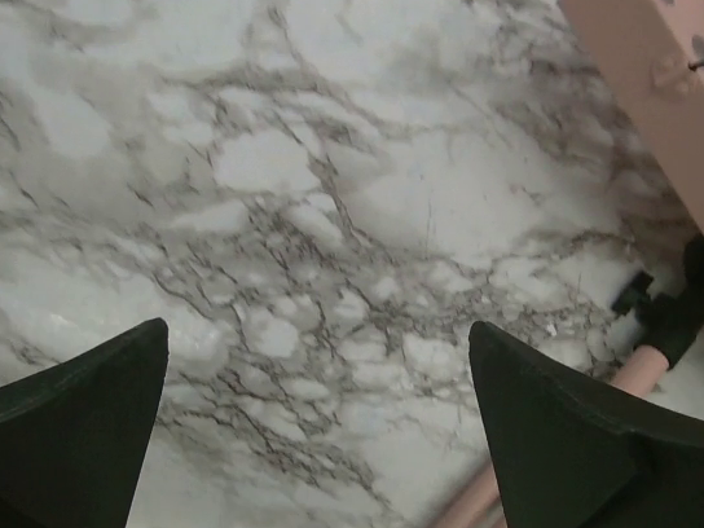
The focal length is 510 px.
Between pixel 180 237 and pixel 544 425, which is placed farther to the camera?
pixel 180 237

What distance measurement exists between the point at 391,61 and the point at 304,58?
57 millimetres

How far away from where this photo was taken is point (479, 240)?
0.318 meters

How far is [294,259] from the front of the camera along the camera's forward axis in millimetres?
282

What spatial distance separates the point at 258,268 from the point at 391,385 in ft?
0.323

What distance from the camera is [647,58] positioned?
24.1 cm

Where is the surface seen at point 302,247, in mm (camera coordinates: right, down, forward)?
(-28, -9, 284)

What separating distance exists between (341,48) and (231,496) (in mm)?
264

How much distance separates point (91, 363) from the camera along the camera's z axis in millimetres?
107

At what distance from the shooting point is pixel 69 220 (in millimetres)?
253

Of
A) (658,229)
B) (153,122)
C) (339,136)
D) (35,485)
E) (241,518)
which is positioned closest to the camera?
(35,485)

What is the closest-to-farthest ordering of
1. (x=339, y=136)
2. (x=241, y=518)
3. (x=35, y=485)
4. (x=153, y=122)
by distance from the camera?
(x=35, y=485) → (x=241, y=518) → (x=153, y=122) → (x=339, y=136)

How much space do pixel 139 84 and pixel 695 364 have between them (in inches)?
15.60

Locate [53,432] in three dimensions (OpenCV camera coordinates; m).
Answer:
(-0.053, 0.030, 0.088)

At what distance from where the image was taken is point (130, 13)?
0.282 m

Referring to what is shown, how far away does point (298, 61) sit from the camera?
1.003 ft

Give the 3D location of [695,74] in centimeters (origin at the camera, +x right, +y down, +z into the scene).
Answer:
(15.5, -8.6, 23.1)

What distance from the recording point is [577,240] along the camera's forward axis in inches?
13.36

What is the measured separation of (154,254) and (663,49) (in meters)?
0.264

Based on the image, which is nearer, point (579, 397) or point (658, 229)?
point (579, 397)

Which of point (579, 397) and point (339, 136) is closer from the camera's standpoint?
point (579, 397)

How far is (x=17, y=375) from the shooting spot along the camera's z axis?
9.18 inches

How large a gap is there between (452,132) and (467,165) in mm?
23
